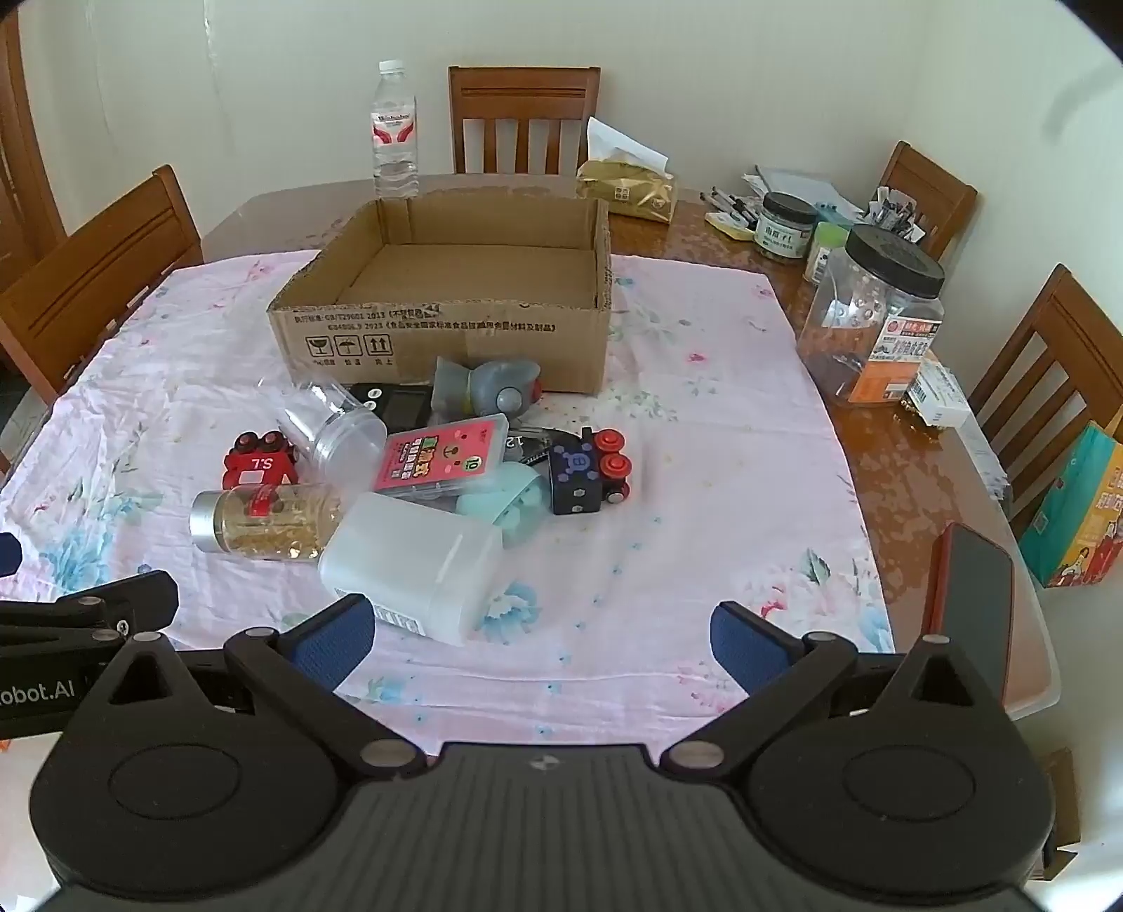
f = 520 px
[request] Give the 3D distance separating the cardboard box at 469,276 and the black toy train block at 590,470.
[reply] approx. 11.0 in
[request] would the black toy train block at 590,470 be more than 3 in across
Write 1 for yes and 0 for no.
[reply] 0
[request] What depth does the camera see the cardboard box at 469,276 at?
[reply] approx. 19.0 in
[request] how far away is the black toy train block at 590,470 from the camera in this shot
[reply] approx. 12.1 in
